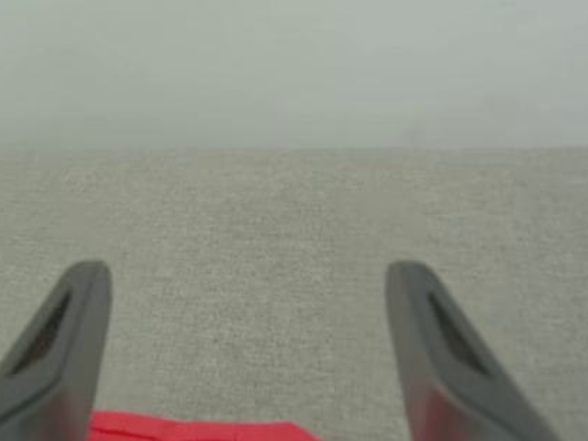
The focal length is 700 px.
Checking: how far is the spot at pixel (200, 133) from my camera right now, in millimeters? 637
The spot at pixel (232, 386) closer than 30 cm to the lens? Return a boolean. true
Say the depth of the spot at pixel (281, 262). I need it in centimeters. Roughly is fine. 32
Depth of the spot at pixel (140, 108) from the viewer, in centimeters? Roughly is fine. 63
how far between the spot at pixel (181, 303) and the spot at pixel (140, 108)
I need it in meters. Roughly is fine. 0.37
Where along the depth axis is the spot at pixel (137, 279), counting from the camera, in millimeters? 314
